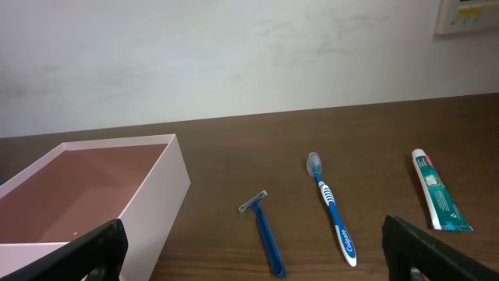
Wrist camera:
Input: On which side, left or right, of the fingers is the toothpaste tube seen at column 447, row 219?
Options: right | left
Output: right
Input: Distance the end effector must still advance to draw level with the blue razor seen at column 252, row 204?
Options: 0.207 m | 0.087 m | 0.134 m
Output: 0.207 m
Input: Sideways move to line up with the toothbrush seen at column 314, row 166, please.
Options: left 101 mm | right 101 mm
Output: right 101 mm
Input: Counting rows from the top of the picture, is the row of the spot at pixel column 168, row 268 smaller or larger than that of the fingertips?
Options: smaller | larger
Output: larger
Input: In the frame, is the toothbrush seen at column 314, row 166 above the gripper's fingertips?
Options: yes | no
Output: yes
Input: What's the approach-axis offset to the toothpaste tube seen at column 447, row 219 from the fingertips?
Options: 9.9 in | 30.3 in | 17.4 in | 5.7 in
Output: 5.7 in
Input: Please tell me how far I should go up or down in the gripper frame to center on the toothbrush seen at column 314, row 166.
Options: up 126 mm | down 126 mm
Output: down 126 mm
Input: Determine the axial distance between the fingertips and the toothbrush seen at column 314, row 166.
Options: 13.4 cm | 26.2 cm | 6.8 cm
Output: 26.2 cm
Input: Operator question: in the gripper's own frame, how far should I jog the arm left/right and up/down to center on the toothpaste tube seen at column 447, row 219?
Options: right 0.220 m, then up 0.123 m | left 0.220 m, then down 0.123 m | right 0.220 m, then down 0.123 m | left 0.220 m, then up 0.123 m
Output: right 0.220 m, then down 0.123 m
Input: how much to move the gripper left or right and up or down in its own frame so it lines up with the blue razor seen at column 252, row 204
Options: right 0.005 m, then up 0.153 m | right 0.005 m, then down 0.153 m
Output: right 0.005 m, then down 0.153 m
